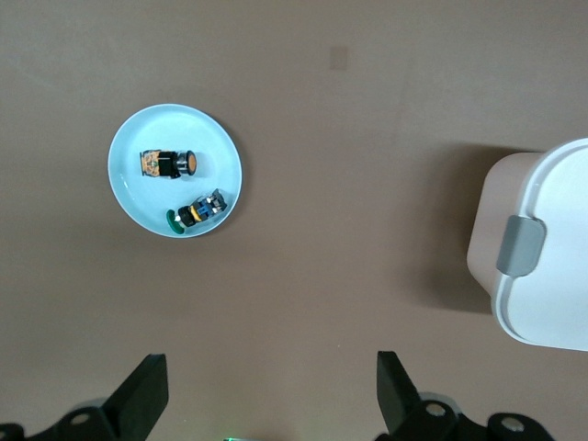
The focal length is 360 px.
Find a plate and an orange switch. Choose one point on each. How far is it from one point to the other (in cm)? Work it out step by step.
Plate: pixel (174, 130), depth ≈ 49.3 cm
Orange switch: pixel (168, 163), depth ≈ 47.3 cm
Offset in the image plane ≈ 4.9 cm
Depth offset = 49.3 - 47.3 = 2.0 cm
Distance = √(offset in the image plane² + depth offset²) = √(4.9² + 2.0²) = 5.3 cm
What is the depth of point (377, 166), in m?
0.506
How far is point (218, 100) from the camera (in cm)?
48.5
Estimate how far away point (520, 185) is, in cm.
37.6
